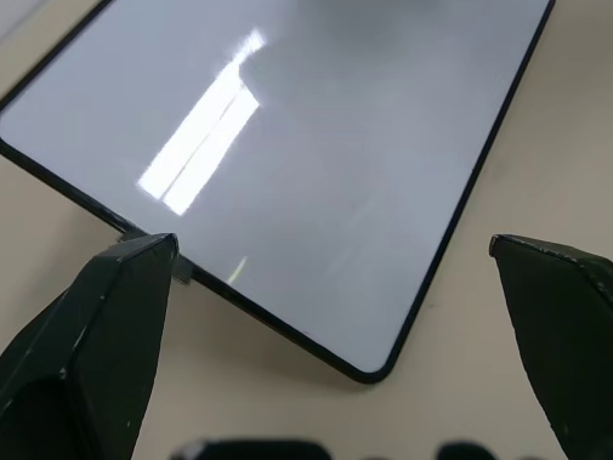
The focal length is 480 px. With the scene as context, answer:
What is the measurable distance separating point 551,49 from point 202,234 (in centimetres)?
21.5

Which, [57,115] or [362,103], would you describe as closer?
[57,115]

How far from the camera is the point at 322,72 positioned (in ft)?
0.699

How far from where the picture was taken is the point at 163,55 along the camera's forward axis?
193 millimetres

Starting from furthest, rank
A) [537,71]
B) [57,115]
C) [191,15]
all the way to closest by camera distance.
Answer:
[537,71]
[191,15]
[57,115]

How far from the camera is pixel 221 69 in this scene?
0.654ft

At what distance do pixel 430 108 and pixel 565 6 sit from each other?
0.404 ft

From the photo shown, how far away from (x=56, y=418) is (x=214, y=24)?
7.17 inches

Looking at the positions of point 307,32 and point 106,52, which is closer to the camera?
point 106,52

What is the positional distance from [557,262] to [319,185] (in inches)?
5.05

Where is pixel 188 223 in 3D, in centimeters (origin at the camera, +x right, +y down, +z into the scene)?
(-4.5, -0.2, 18.2)

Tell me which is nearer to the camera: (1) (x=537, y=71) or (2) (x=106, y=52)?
(2) (x=106, y=52)

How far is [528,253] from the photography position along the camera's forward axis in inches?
3.58

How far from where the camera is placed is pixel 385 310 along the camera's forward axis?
0.649 ft

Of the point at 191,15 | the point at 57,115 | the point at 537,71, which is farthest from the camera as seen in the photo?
the point at 537,71

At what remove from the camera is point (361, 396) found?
0.195 metres

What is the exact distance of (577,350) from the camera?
0.075m

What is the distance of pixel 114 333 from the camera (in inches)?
2.73

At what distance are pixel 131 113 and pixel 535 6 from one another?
0.229 metres

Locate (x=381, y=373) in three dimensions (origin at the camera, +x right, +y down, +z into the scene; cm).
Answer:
(3.0, 5.7, 19.3)

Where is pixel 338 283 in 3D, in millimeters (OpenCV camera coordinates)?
(13, 22, 195)

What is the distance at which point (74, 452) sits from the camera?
0.064 metres

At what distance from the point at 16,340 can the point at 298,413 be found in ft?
0.499
